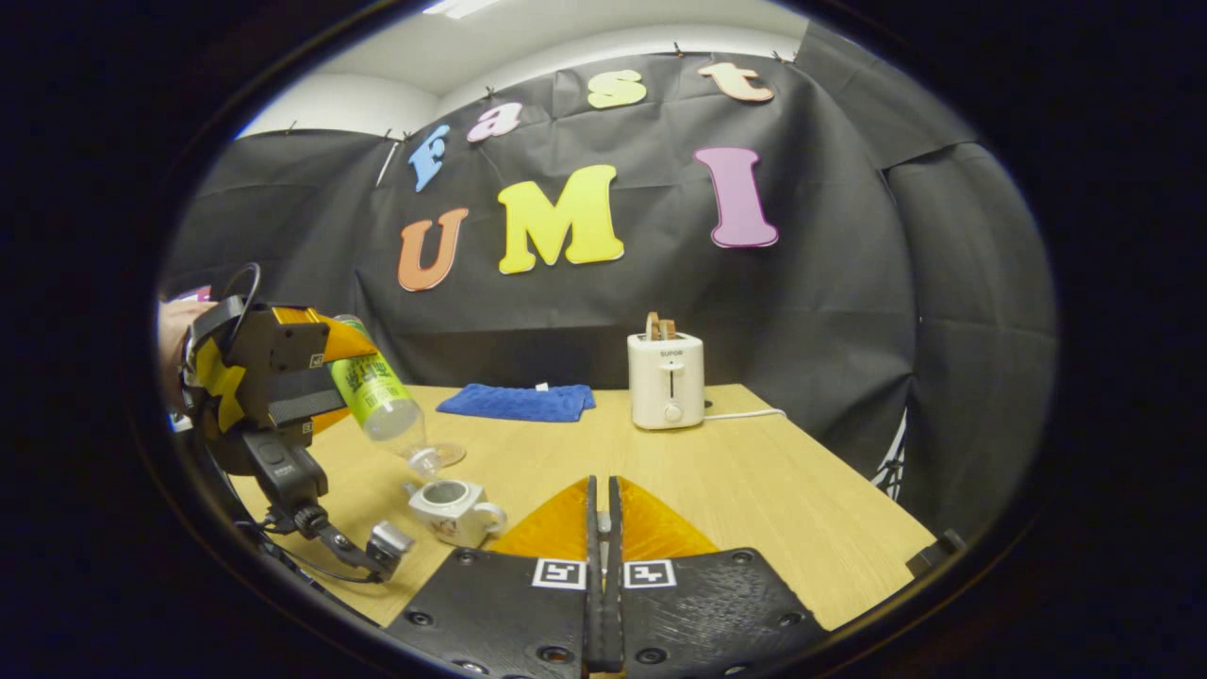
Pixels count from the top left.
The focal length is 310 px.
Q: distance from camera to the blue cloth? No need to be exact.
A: It's 0.68 m away.
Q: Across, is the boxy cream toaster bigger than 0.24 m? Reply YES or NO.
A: NO
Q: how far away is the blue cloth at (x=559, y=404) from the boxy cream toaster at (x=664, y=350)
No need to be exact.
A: I get 0.30 m.
